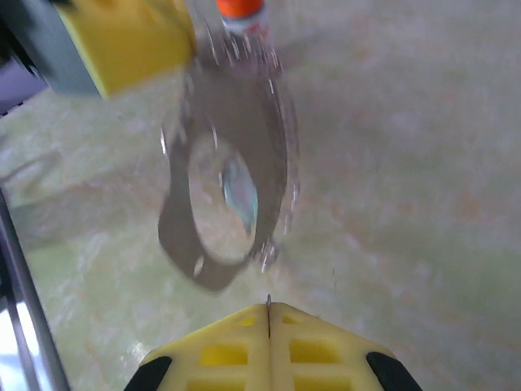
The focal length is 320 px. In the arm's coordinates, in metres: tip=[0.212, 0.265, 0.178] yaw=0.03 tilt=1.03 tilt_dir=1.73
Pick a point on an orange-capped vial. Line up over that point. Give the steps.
Orange-capped vial: pixel (245, 16)
Spot straight below the gripper: (319, 369)
Gap right in the picture ≈ -0.033 m
Gap up in the picture ≈ 0.326 m
Picture right, in the arm's axes = (cos(yaw), sin(yaw)) = (cos(0.03), sin(0.03)) = (1.000, 0.030)
Picture up, in the arm's axes = (-sin(yaw), cos(yaw)) = (-0.030, 1.000)
Move = gap right × picture right + gap up × picture up = -0.033 × (1.000, 0.030) + 0.326 × (-0.030, 1.000) = (-0.043, 0.325) m
Target = tip + move = (0.212, 0.265) + (-0.043, 0.325) = (0.169, 0.590) m
Distance to move = √((-0.043)² + 0.325²) = 0.328 m
Lined up before the move (within 0.02 m)? 0.328 ≥ 0.02, so no
